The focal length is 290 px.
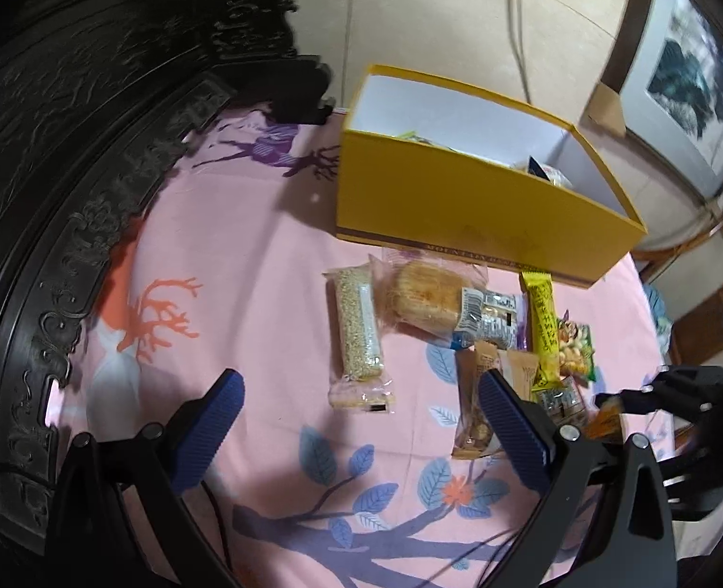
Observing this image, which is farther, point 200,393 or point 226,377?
point 200,393

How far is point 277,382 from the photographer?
213 mm

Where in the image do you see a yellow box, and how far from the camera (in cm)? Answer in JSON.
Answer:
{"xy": [455, 209], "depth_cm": 23.2}

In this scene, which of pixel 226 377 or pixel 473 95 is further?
pixel 473 95

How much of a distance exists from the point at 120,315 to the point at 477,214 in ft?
1.157

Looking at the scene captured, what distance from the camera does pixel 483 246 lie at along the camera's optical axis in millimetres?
265

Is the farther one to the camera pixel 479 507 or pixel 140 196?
pixel 140 196

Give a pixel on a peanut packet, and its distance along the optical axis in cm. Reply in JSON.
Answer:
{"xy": [575, 349], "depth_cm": 23.2}

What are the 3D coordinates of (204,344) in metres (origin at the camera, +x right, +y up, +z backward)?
(-0.132, -0.043, -0.219)

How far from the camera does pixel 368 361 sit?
0.206 m

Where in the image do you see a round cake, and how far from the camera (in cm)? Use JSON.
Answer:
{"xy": [424, 297], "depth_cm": 22.1}

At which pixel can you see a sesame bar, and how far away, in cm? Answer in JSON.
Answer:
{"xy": [357, 338], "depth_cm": 21.4}

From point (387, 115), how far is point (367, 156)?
232 mm

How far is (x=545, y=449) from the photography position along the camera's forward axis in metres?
0.061

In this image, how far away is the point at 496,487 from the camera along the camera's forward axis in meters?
0.180

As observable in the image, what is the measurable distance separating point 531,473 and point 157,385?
0.812 ft

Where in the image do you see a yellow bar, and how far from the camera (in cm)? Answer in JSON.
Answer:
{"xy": [545, 327], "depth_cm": 23.3}

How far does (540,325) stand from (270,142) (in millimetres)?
415

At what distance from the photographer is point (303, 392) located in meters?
0.211

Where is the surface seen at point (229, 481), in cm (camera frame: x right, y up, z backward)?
(-9.5, -13.7, -16.4)

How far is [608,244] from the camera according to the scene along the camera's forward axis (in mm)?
223

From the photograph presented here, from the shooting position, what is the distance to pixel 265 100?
37.7 centimetres

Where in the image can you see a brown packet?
(476, 404)
